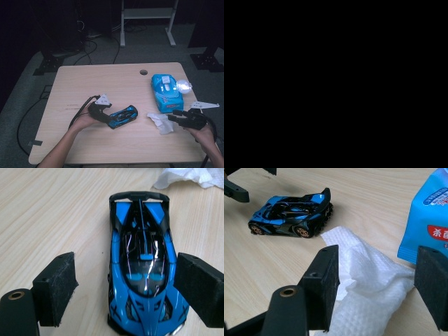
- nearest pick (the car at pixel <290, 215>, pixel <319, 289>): pixel <319, 289>
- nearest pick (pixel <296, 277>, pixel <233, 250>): pixel <296, 277>
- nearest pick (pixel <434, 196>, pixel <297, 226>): pixel <434, 196>
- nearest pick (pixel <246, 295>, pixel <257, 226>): pixel <246, 295>
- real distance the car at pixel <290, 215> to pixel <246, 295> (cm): 11
